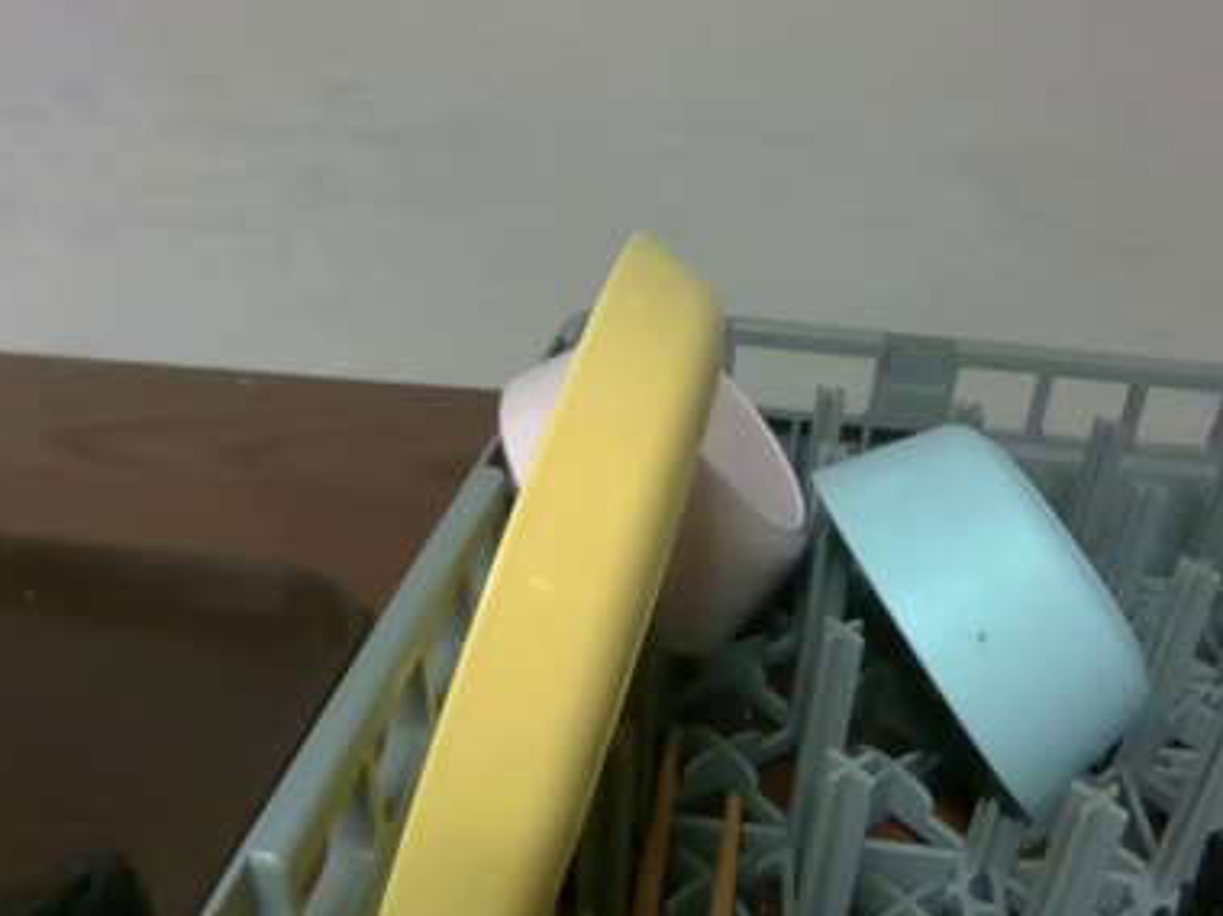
After spinning the image a half circle, would the smooth light blue bowl near [976, 569] lie left or right of centre?
left
To drag the smooth light blue bowl near [976, 569] toward the middle of the image, which side of it do you hold, right or left?
left
